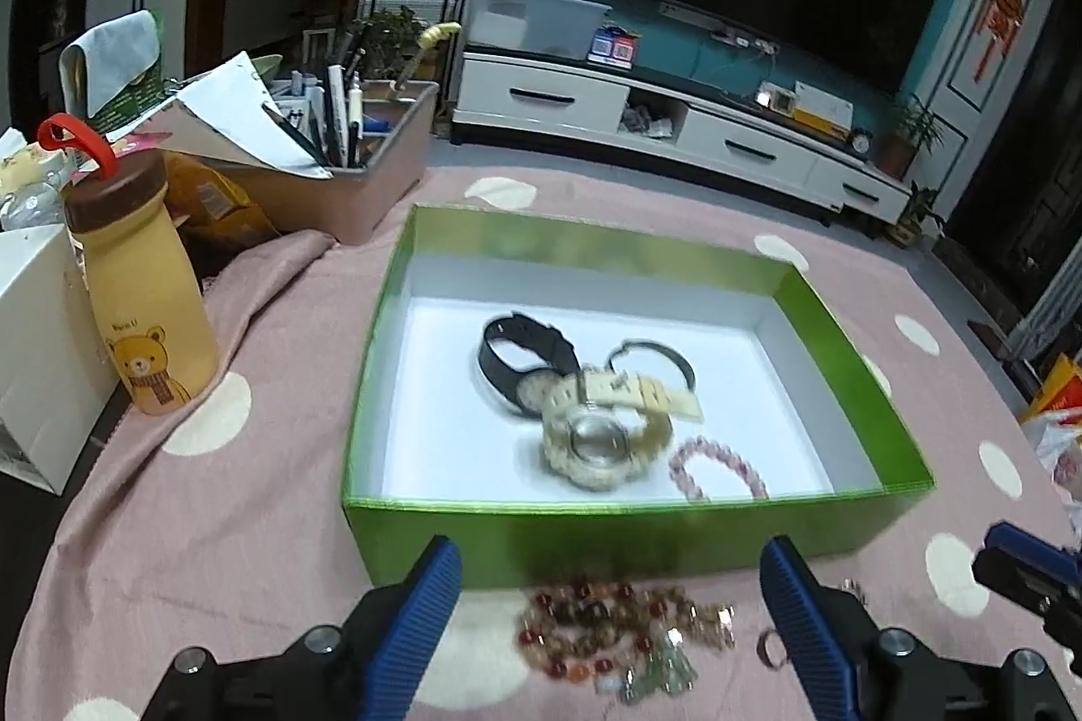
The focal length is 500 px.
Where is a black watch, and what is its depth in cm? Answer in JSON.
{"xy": [525, 388], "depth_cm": 26.0}
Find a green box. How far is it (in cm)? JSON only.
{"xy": [511, 542], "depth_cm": 17.2}
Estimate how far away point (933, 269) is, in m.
2.258
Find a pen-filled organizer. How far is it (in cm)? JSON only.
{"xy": [345, 205], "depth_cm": 32.1}
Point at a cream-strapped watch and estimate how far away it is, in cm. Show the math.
Location: (588, 443)
Edge pixels: (543, 421), (670, 441)
Apparent span = sqrt((670 - 543)^2 + (441 - 421)^2) = 129 px
Real span: about 6.5 cm
Depth = focal length * real span / apparent span = 500 * 6.5 / 129 = 25.2 cm
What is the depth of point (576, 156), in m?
1.743
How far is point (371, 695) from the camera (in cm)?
6.3
